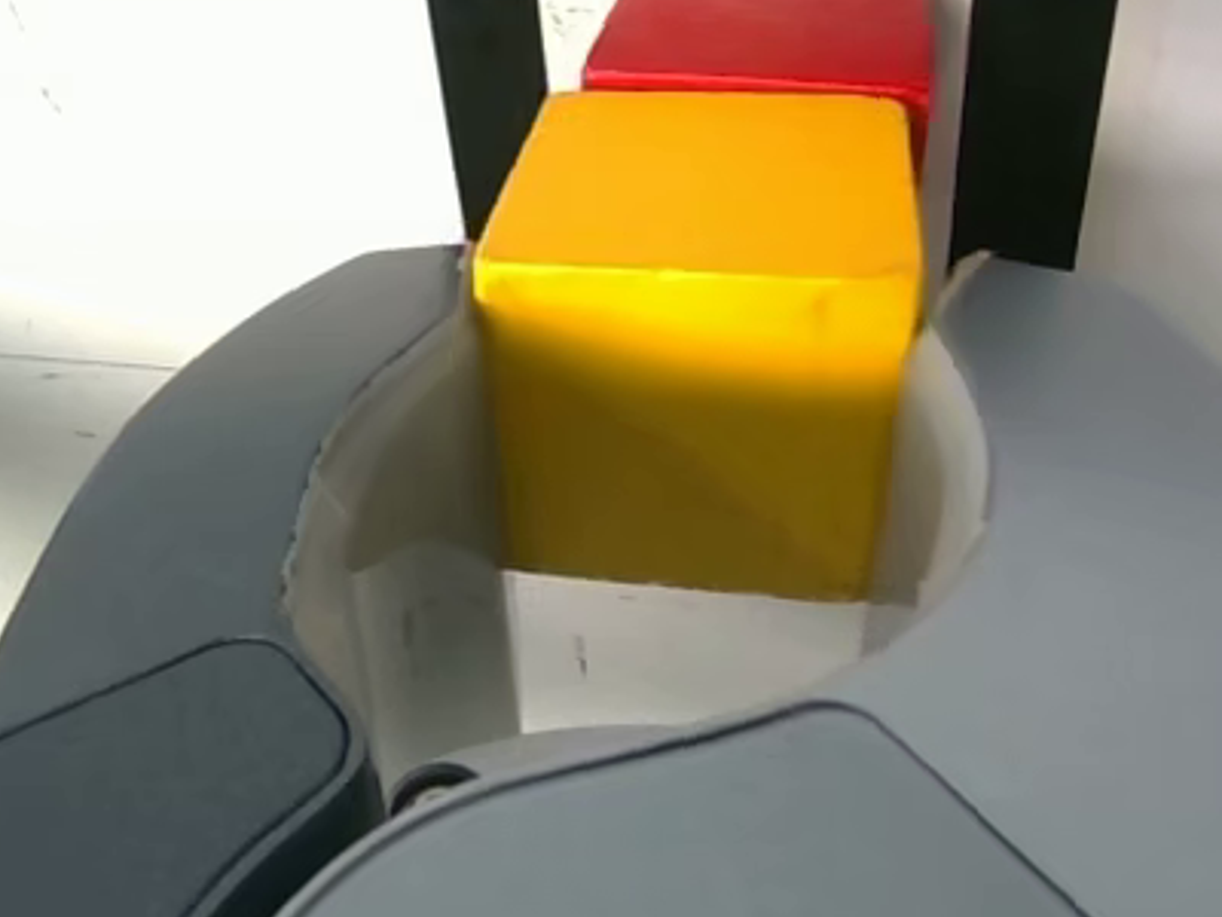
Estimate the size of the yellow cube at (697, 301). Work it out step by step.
Real size ≈ 5.2 cm
Opposite edges: (691, 585), (702, 93)
Size in the image = sqrt((702 - 691)^2 + (585 - 93)^2) = 492 px
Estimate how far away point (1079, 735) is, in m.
0.061
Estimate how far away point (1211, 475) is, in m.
0.076
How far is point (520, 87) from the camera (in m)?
0.189
